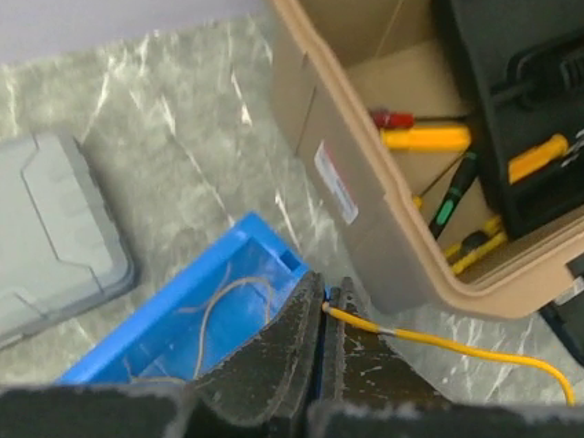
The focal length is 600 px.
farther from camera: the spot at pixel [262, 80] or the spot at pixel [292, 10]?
Seen from the camera, of the spot at pixel [262, 80] and the spot at pixel [292, 10] the further one is the spot at pixel [262, 80].

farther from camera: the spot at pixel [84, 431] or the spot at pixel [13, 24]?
Seen from the camera, of the spot at pixel [84, 431] and the spot at pixel [13, 24] the further one is the spot at pixel [13, 24].

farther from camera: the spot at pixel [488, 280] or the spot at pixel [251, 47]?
Seen from the camera, of the spot at pixel [488, 280] and the spot at pixel [251, 47] the further one is the spot at pixel [251, 47].

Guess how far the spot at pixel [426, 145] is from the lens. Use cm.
The photo places the spot at pixel [426, 145] at a depth of 47.8 cm.

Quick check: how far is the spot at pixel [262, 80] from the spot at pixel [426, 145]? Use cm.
As the crow flies, the spot at pixel [262, 80] to the spot at pixel [426, 145] is 14.6 cm.

